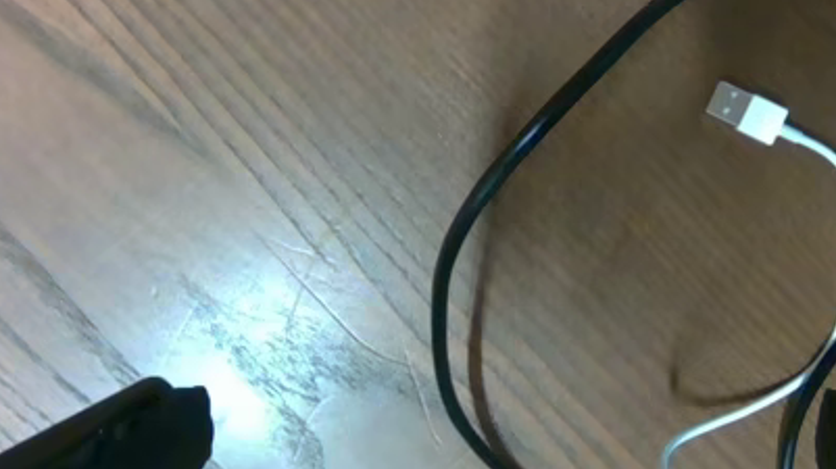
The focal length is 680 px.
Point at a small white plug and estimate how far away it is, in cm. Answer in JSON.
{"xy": [749, 111], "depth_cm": 23.3}
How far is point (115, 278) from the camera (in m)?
0.221
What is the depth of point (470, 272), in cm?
22.9
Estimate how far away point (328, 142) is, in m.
0.226
